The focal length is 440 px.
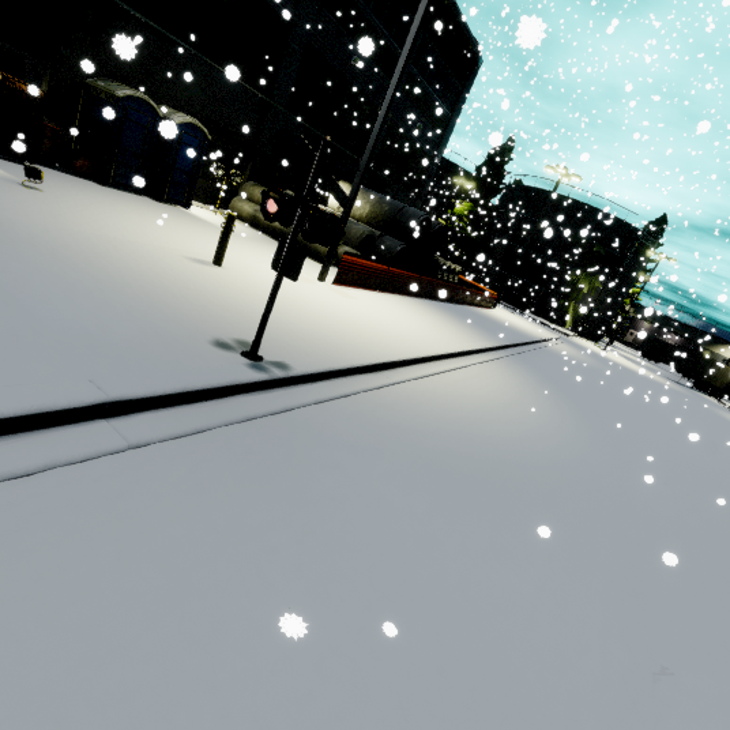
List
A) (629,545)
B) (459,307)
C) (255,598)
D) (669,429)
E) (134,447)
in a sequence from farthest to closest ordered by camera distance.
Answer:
1. (459,307)
2. (669,429)
3. (629,545)
4. (134,447)
5. (255,598)

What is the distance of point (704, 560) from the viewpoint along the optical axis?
6415 millimetres

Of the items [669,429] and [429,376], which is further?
[669,429]

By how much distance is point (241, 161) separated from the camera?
19.9 m

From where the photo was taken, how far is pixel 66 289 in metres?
5.60

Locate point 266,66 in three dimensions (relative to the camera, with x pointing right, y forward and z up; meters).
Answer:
(-4.08, 18.48, 12.44)

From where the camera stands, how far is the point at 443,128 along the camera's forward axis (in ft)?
103

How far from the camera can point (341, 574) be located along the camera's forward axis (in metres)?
3.42

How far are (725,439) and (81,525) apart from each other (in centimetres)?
2575

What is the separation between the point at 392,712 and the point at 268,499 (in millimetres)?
1888

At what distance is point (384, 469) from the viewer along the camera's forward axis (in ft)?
16.9

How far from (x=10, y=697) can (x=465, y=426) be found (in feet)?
21.3

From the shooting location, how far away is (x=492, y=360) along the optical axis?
1430 cm

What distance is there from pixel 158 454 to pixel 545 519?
467cm

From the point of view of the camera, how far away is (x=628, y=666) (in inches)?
146

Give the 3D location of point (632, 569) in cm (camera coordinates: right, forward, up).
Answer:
(335, 529, -256)

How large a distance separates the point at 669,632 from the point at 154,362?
6108 millimetres

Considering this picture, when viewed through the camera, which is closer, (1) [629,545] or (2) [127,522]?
(2) [127,522]

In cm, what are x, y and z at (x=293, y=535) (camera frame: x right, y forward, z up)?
(-58, 359, -141)

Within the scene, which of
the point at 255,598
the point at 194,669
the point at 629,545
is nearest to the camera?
the point at 194,669

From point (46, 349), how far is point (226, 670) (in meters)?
3.36

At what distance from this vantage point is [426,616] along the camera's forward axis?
11.0 feet

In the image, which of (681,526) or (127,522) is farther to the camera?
(681,526)
